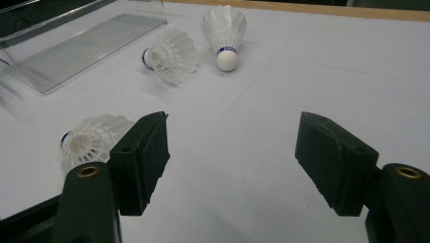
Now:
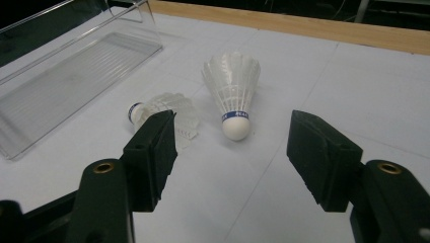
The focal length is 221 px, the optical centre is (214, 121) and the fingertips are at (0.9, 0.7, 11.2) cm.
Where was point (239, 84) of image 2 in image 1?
[230, 28]
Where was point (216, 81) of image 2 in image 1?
[212, 27]
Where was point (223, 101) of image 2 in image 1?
[217, 41]
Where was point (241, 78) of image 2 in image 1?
[231, 24]
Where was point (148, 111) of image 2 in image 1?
[157, 55]
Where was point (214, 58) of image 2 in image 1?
[211, 11]
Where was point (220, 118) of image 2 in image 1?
[215, 56]
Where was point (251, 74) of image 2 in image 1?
[239, 23]
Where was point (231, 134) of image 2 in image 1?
[223, 64]
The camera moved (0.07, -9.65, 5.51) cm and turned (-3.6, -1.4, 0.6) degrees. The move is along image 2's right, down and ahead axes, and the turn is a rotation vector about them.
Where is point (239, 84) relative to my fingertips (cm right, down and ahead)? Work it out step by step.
In image 1: (230, 28)
Lens distortion: small
With the camera's turn undone = (230, 28) rotated by (3.6, 1.4, -0.6) degrees = (235, 11)
Shift in y = 11 - 84 = -73 px
Pixels from centre = 11 - 121 = -110 px
Depth = (focal length × move down - pixels from centre × move ahead) / shift = (221 × (-9.65) - (-110) × 5.51) / (-73) = (-2132.65 - (-606.1)) / (-73) = -1526.55 / (-73) = 20.9 cm
Right of the camera = (x - centre x) × depth / focal length = (239 - 214) × 20.9 / 221 = 2.4 cm
Down from the camera = (y - centre y) × depth / focal length = (84 - 121) × 20.9 / 221 = -3.5 cm
From the fingertips = (right, down, depth) - fingertips = (2.4, -3.5, 20.9) - (0.9, 0.7, 11.2) = (1.5, -4.2, 9.7) cm
Between the fingers? no
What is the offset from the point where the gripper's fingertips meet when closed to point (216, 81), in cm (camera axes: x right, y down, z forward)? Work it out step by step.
In image 1: (212, 27)
Lens distortion: small
With the camera's turn undone = (212, 27) rotated by (3.6, 1.4, -0.6) degrees = (216, 10)
Shift in y = 10 - 81 = -71 px
Pixels from centre = 10 - 121 = -111 px
Depth = (focal length × move down - pixels from centre × move ahead) / shift = (221 × (-9.65) - (-111) × 5.51) / (-71) = (-2132.65 - (-611.61)) / (-71) = -1521.04 / (-71) = 21.4 cm
Right of the camera = (x - centre x) × depth / focal length = (216 - 214) × 21.4 / 221 = 0.2 cm
Down from the camera = (y - centre y) × depth / focal length = (81 - 121) × 21.4 / 221 = -3.9 cm
From the fingertips = (right, down, depth) - fingertips = (0.2, -3.9, 21.4) - (0.9, 0.7, 11.2) = (-0.7, -4.6, 10.2) cm
Between the fingers? no
